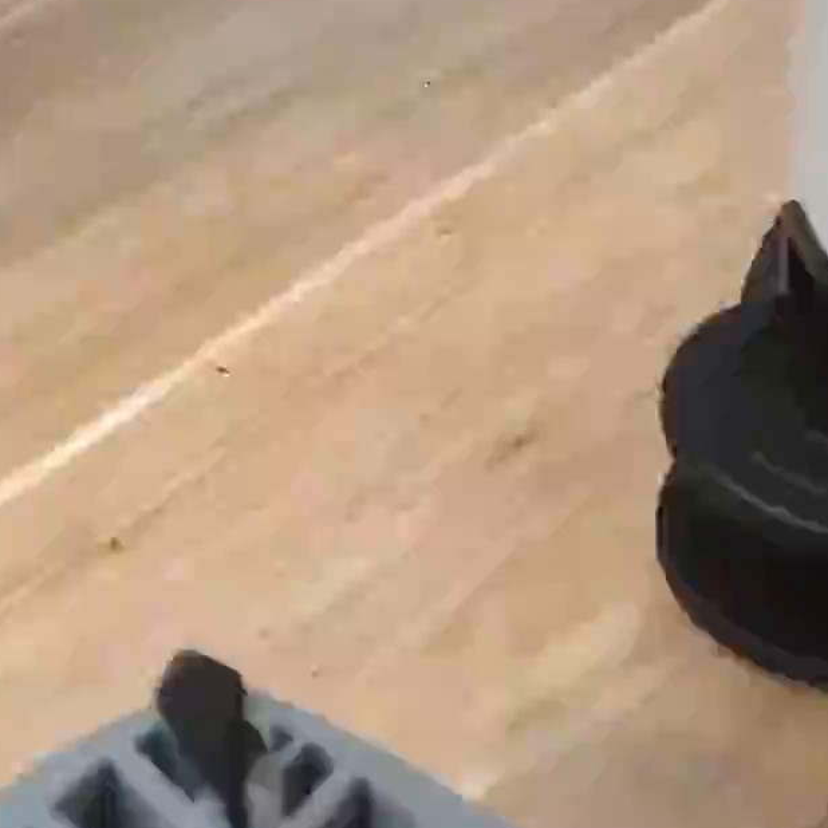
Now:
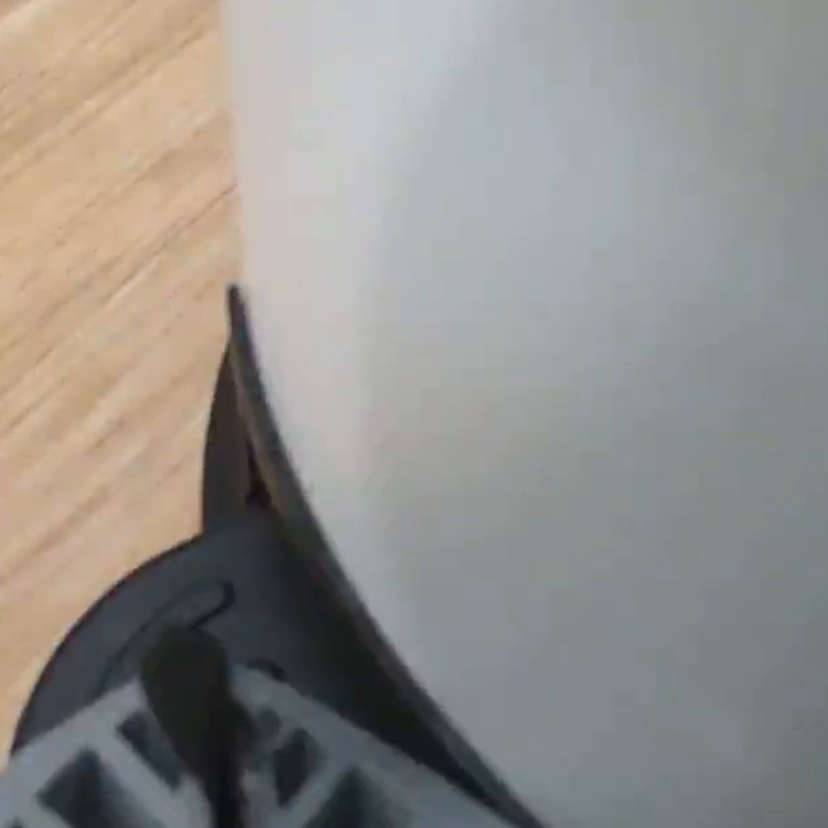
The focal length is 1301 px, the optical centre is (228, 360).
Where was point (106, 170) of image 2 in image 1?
[648, 194]
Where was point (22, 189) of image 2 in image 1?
[590, 207]
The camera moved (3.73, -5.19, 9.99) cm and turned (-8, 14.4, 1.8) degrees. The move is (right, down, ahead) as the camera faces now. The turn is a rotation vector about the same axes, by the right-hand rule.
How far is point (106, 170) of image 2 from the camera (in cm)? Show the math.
Same point in image 1: (648, 194)
Lens distortion: small
Corrected for the turn = (648, 194) rotated by (8, -14.4, -1.8) degrees = (306, 8)
Disparity in x = 306 - 106 = 200 px
Pixels from centre = 306 - 228 = 78 px
Depth = (focal length × move right - pixels from centre × move ahead) / disparity = (1301 × 3.73 - 78 × 9.99) / 200 = (4852.73 - 779.22) / 200 = 4073.51 / 200 = 20.4 cm
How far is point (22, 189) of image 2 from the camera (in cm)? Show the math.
Same point in image 1: (590, 207)
Lens distortion: small
Corrected for the turn = (590, 207) rotated by (8, -14.4, -1.8) degrees = (251, 21)
Disparity in x = 251 - 22 = 229 px
Pixels from centre = 251 - 228 = 23 px
Depth = (focal length × move right - pixels from centre × move ahead) / disparity = (1301 × 3.73 - 23 × 9.99) / 229 = (4852.73 - 229.77) / 229 = 4622.96 / 229 = 20.2 cm
